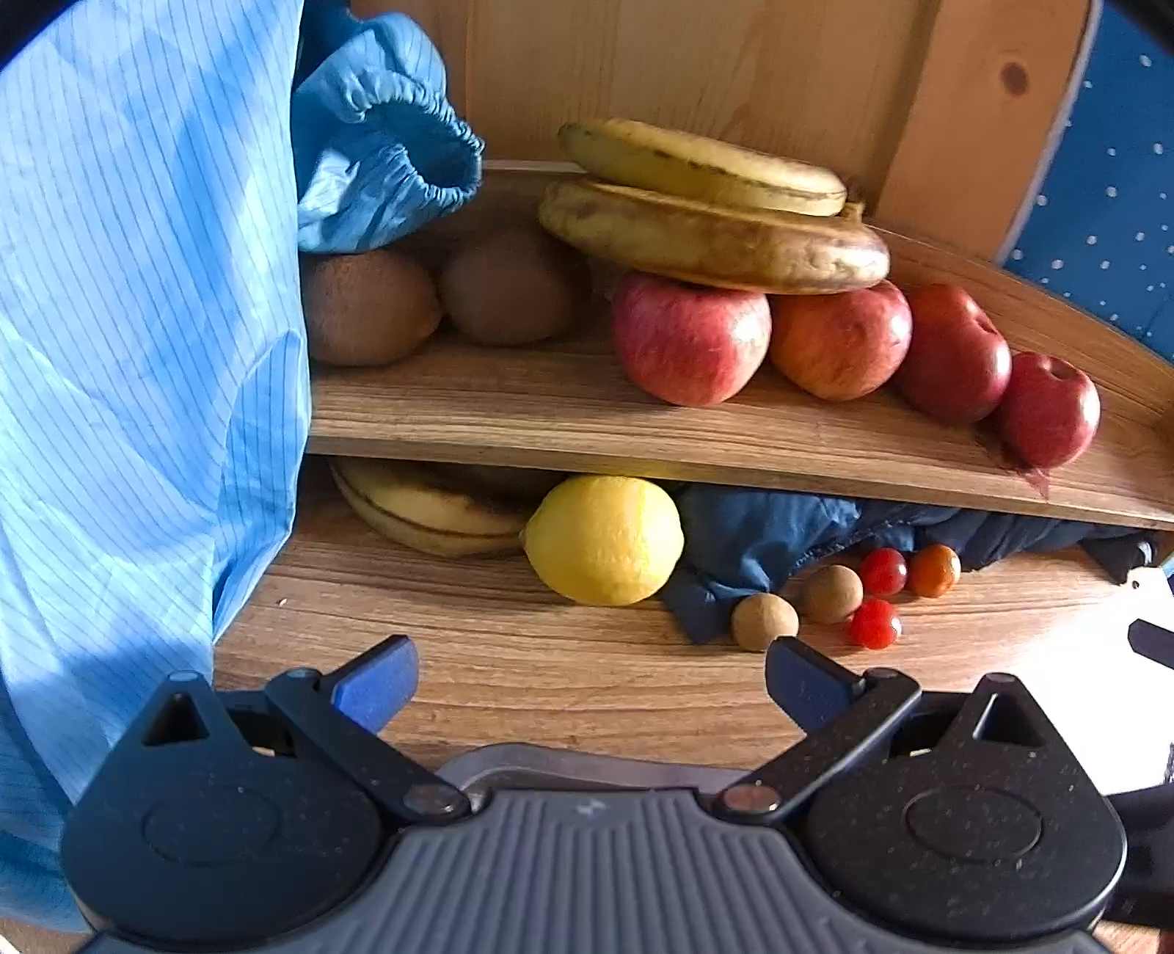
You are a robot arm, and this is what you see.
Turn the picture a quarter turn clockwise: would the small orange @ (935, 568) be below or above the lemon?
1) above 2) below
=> 2) below
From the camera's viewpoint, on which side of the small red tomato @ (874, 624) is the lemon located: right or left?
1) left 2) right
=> 1) left
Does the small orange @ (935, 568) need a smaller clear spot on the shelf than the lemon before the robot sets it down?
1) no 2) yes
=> 2) yes
